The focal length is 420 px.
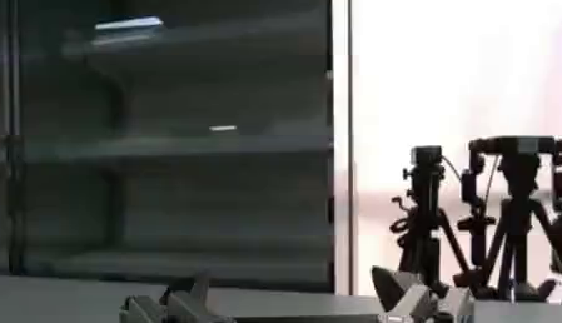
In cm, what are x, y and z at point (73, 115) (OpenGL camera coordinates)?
(-72.4, 15.7, -146.1)

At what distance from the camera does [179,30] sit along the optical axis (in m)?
1.248

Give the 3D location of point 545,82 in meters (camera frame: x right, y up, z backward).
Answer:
(0.962, 0.288, -1.516)

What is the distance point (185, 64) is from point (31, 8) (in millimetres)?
494

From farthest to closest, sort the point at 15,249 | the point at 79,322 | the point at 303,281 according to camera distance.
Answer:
the point at 15,249 → the point at 303,281 → the point at 79,322

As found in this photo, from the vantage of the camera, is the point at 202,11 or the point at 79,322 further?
the point at 202,11

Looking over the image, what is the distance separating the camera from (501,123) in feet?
5.034

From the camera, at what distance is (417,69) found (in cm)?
159.6

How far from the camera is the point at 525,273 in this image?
1.125 m

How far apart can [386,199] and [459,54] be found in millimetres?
609

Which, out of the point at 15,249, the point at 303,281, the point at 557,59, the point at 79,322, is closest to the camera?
the point at 79,322

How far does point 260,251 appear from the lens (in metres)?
1.340

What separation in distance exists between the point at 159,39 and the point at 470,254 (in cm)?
112.7

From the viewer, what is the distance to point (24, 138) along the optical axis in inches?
49.65

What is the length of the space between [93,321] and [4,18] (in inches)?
46.01

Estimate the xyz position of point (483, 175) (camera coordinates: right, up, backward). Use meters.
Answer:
(0.598, -0.043, -1.213)

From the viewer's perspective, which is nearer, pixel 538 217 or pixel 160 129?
pixel 538 217

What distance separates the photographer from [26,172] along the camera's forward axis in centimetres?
127.7

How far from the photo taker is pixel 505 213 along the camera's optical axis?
3.750 ft

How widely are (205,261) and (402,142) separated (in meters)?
0.857

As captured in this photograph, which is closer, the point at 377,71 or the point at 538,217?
the point at 538,217

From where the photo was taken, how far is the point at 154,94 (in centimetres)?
169.2

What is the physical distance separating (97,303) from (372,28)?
1.389 meters
